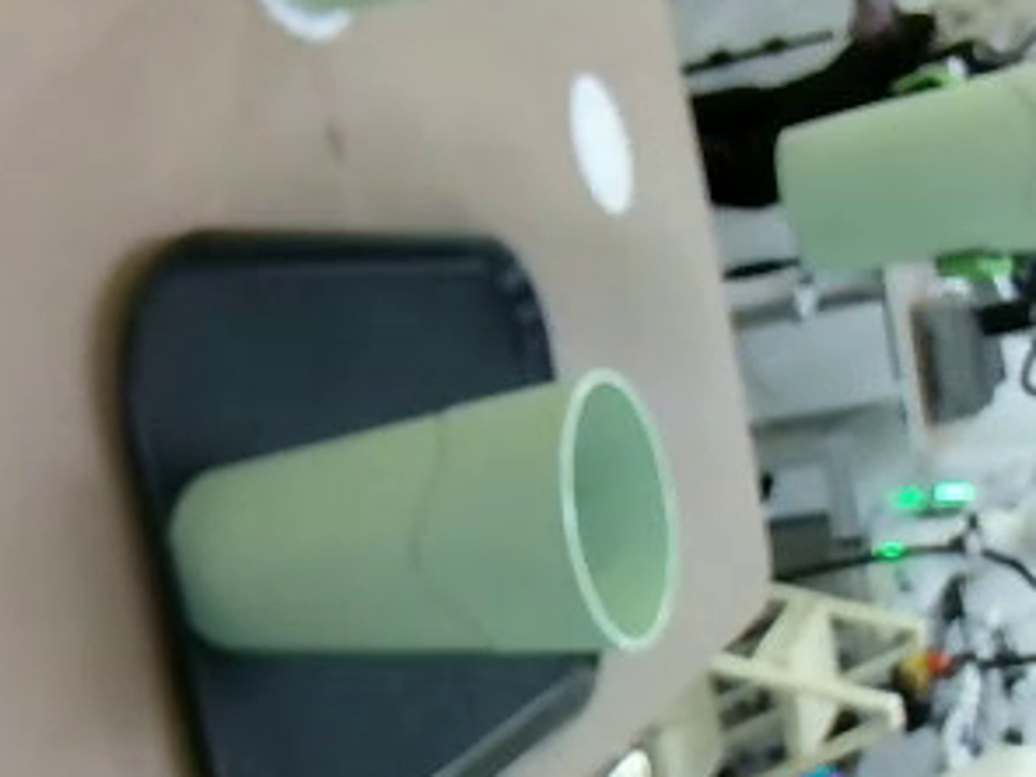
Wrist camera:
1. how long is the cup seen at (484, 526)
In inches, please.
Roughly 6.8 inches.
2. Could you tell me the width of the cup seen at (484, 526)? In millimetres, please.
About 73 millimetres across.
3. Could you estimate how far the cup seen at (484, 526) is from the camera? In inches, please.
Somewhere near 14.5 inches.
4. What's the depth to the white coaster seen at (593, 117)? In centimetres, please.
I'd estimate 86.2 centimetres.
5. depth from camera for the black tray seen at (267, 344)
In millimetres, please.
Somewhere near 504 millimetres.
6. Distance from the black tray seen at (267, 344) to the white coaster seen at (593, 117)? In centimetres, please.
Estimated: 42.9 centimetres.
